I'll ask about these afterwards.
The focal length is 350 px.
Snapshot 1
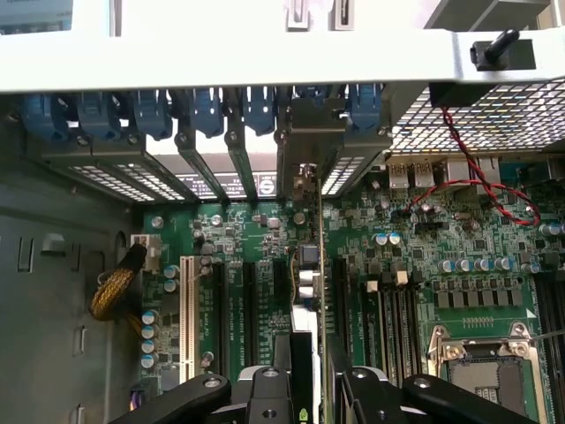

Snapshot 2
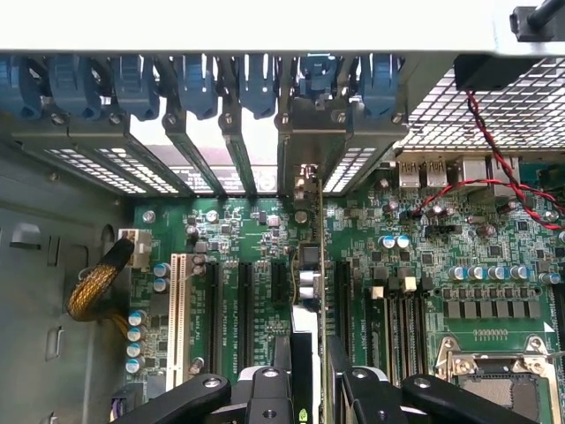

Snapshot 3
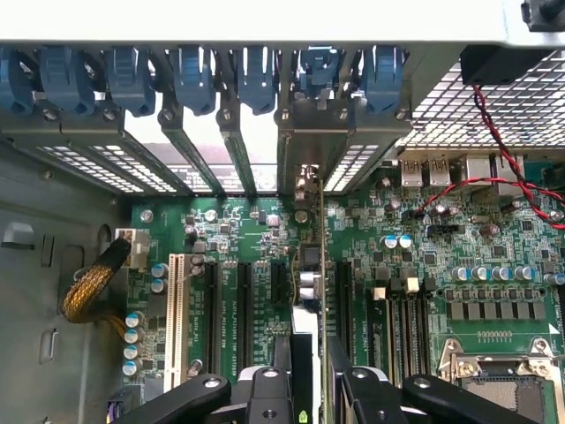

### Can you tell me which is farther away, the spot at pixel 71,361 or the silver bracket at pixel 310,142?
spot at pixel 71,361

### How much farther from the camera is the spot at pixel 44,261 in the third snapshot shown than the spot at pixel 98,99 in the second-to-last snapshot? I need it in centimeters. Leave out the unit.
3.5

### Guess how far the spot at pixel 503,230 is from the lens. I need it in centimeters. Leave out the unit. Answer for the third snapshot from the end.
24.9

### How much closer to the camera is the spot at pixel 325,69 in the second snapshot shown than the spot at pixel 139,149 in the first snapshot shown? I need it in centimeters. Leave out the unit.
2.7

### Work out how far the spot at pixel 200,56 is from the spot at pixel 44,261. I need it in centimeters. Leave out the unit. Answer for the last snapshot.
11.7

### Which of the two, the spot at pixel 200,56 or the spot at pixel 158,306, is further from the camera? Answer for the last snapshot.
spot at pixel 158,306

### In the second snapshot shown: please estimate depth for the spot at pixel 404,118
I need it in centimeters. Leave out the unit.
12.6

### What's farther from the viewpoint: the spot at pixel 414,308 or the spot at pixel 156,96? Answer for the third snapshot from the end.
spot at pixel 414,308

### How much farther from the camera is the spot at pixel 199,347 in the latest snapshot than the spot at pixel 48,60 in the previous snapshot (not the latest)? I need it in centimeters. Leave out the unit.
10.4

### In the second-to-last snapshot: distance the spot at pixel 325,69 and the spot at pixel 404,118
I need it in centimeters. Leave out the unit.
3.5

